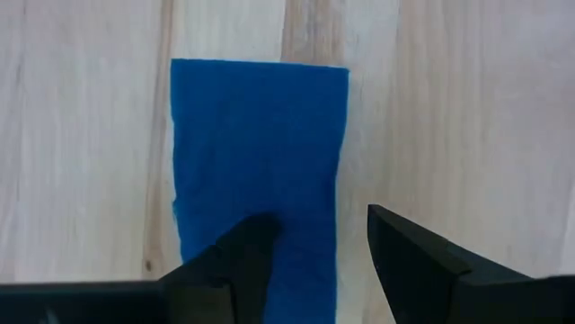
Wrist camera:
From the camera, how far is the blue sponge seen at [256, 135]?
109 millimetres
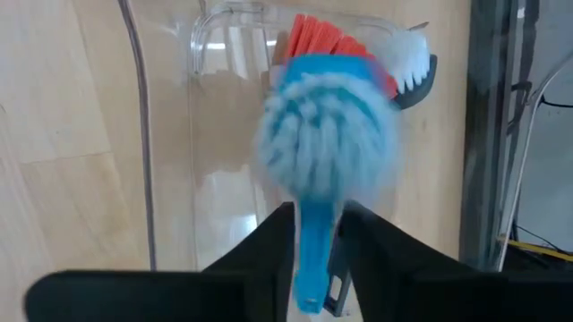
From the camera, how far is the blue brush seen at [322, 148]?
95 millimetres
